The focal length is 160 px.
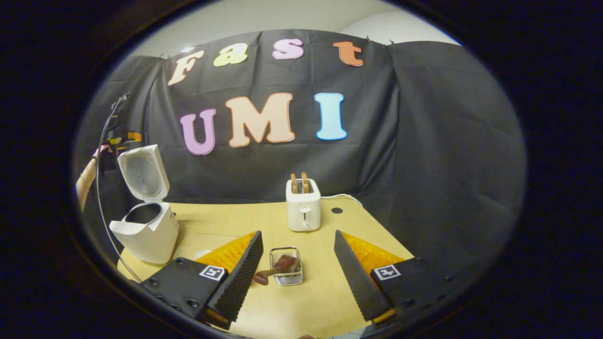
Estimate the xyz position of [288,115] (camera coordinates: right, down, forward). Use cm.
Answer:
(-6.3, -35.0, 74.3)

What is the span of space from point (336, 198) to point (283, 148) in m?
0.422

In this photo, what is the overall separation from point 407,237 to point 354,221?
464 millimetres

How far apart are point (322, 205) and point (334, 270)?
42.2 centimetres

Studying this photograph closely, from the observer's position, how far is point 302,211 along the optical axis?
487 millimetres

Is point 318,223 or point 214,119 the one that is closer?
point 318,223

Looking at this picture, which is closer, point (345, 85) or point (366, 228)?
point (366, 228)

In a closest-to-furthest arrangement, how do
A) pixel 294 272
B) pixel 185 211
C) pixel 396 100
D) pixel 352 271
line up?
1. pixel 352 271
2. pixel 294 272
3. pixel 185 211
4. pixel 396 100

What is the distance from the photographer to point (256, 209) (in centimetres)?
70.6

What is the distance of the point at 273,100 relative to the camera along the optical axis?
71.5 centimetres

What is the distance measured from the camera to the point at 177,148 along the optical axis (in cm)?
70.9

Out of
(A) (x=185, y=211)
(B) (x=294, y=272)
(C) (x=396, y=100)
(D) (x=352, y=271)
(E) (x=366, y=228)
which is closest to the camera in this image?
(D) (x=352, y=271)

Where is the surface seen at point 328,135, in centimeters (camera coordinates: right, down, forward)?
(14.8, -23.0, 77.9)

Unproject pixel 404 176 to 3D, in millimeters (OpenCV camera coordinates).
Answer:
(613, 17, 743)

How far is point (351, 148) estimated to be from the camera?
779 mm

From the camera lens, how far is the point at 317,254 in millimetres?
419

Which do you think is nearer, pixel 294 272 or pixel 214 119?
pixel 294 272

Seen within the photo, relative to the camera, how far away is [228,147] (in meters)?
0.753

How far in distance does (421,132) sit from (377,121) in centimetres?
27.4

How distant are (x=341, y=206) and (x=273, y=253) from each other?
0.461 metres

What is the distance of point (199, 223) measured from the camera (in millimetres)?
547

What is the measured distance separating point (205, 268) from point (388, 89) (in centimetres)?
111.4

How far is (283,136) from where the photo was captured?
30.28 inches
